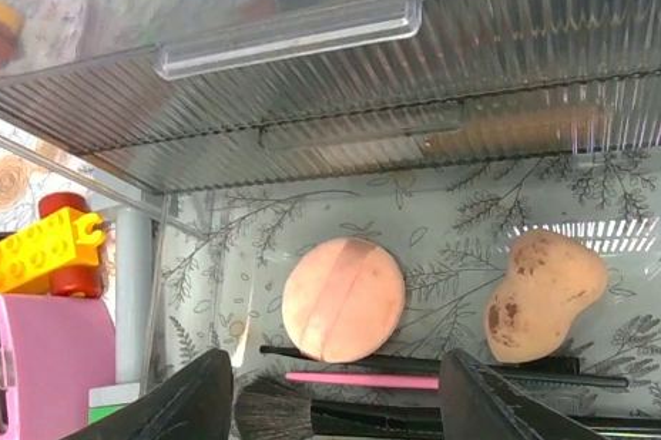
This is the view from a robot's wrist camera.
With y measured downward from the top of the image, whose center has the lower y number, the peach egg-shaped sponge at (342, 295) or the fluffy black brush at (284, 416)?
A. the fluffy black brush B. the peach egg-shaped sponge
B

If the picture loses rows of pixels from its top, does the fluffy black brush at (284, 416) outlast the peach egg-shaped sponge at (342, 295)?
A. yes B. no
A

